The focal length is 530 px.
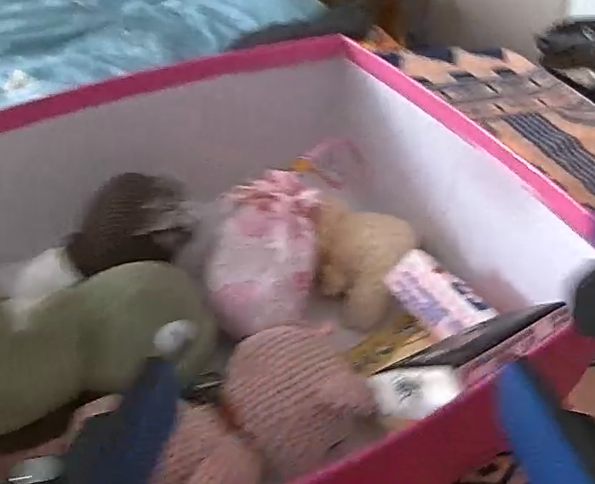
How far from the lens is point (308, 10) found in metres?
1.10

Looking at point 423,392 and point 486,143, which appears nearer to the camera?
point 423,392

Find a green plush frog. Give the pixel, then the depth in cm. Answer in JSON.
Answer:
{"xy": [65, 333], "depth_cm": 18.5}

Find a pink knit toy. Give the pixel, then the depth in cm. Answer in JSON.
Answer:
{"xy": [286, 393], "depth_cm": 18.6}

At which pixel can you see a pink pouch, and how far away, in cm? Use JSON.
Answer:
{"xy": [260, 256], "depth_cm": 25.3}

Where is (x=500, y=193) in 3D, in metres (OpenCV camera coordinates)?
(0.095, -0.023, 0.235)

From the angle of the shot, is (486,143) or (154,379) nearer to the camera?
(154,379)

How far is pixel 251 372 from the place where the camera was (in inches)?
7.64

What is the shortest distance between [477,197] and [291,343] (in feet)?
0.40

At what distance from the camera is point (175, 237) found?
252mm

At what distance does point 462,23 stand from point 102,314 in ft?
7.38

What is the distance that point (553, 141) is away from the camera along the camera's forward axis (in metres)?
0.44

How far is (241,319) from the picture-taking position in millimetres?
244

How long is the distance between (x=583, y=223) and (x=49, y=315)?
0.21 meters

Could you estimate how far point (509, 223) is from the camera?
23.5 cm

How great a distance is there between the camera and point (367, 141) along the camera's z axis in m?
0.32

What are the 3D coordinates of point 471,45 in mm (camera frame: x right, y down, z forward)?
(735, -841, 2055)

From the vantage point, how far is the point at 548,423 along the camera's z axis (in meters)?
0.08

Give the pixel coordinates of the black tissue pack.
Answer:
[473, 350]

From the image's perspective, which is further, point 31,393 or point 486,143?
point 486,143

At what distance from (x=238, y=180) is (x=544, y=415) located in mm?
280
